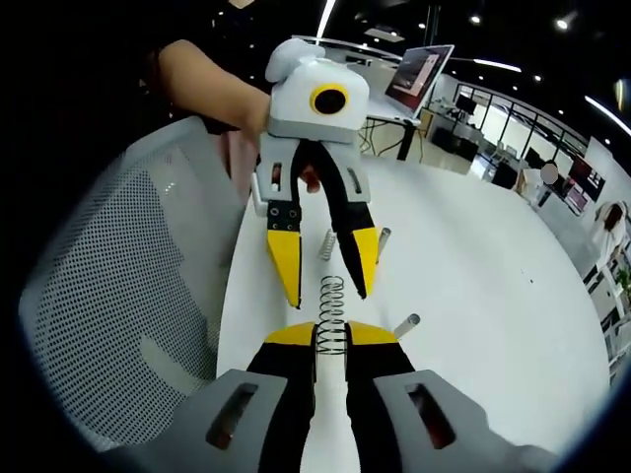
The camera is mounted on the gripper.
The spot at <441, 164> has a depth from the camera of 320 cm.
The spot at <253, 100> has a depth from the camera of 18 cm.
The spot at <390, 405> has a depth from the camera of 4 cm.
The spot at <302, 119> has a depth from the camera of 14 cm.
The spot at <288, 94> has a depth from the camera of 12 cm.
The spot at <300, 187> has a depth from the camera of 40 cm.
